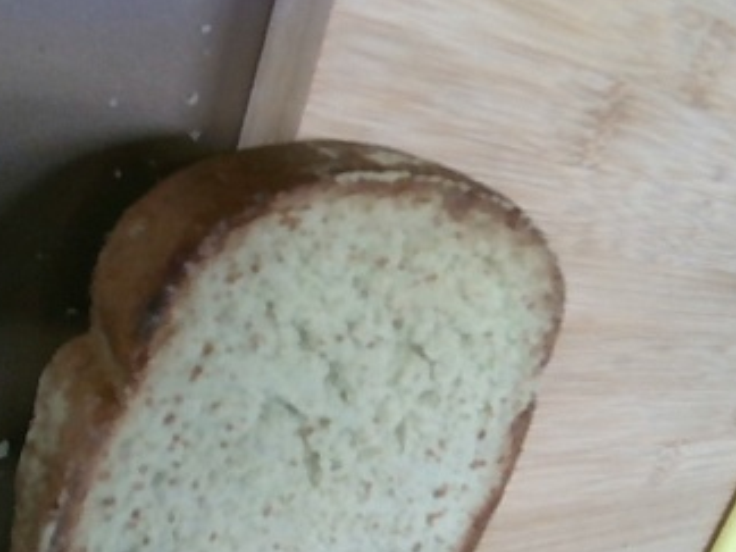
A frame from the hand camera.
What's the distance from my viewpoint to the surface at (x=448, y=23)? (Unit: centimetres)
Somewhere near 16.6 centimetres.

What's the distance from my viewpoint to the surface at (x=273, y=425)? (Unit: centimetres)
Somewhere near 15.1 centimetres.

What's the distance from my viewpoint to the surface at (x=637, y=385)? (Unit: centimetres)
Somewhere near 25.8 centimetres.

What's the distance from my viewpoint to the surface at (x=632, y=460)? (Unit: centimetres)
Somewhere near 27.5 centimetres.

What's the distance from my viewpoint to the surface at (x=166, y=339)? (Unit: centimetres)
Somewhere near 13.0 centimetres.

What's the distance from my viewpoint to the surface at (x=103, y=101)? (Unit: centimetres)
Somewhere near 14.6 centimetres.

